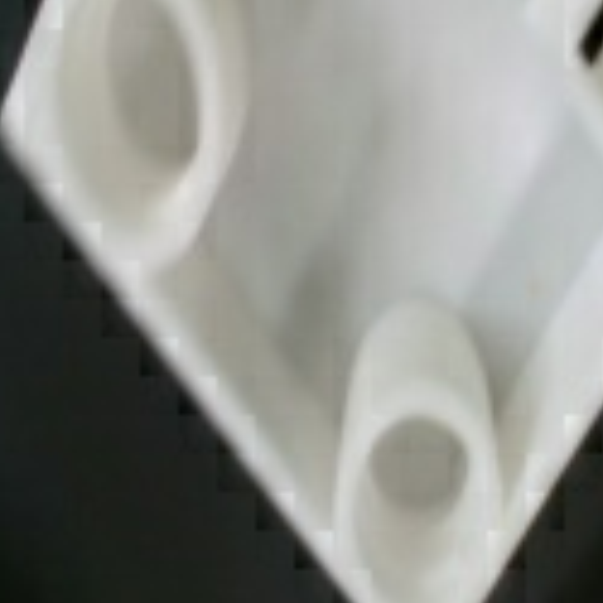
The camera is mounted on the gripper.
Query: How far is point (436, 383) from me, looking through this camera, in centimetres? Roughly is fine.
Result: 14 centimetres
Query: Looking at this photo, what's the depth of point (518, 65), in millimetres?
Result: 154 millimetres
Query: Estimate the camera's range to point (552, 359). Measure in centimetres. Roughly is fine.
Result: 16 centimetres
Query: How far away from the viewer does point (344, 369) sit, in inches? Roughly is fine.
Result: 7 inches
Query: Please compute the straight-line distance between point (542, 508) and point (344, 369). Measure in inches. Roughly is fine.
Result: 2 inches
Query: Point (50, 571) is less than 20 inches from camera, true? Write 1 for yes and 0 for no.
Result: 1
